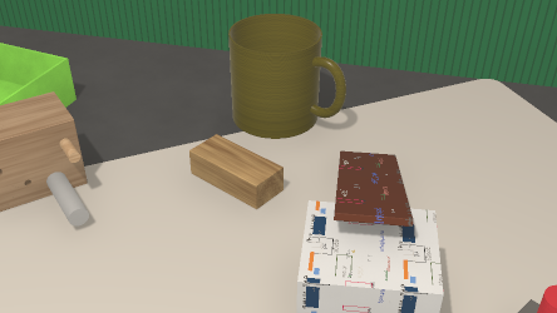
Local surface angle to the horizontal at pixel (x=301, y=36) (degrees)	90
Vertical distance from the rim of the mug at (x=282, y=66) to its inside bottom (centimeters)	8.4
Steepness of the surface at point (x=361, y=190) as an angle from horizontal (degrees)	22
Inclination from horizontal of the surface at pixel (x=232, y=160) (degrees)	0
